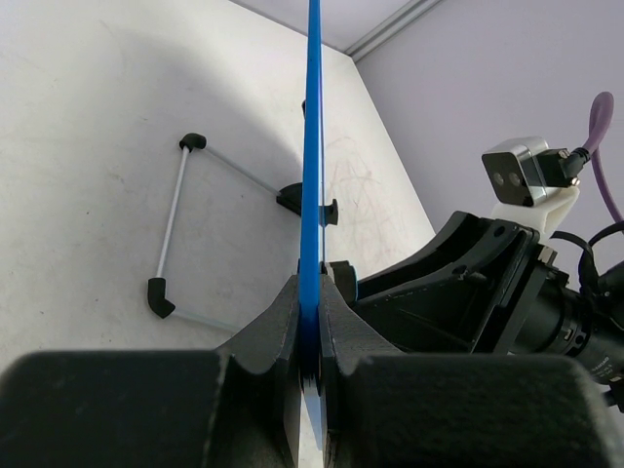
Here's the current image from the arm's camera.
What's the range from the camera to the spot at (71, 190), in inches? 8.8
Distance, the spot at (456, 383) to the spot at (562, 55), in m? 0.825
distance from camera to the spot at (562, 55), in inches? 25.9
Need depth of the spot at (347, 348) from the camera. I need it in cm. 7.9
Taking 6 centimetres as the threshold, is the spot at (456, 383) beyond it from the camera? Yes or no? No
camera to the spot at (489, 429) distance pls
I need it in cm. 3.0
